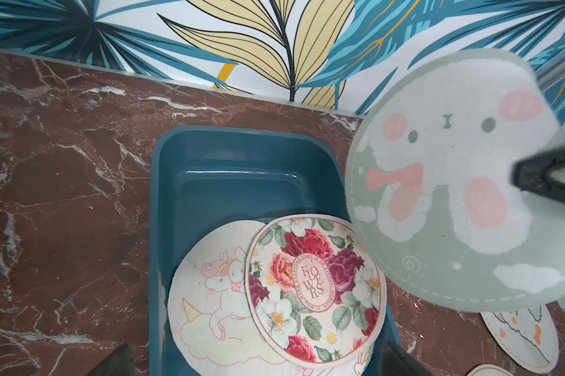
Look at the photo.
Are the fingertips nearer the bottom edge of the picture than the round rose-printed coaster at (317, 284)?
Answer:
Yes.
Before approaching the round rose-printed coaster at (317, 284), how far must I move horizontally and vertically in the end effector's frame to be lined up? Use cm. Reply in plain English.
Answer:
The sideways and vertical offset from the gripper's axis to the round rose-printed coaster at (317, 284) is 7.6 cm right and 12.7 cm down.
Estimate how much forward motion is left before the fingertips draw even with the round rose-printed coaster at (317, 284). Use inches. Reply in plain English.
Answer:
The forward distance from the fingertips along the gripper's pointing direction to the round rose-printed coaster at (317, 284) is 6.9 in.
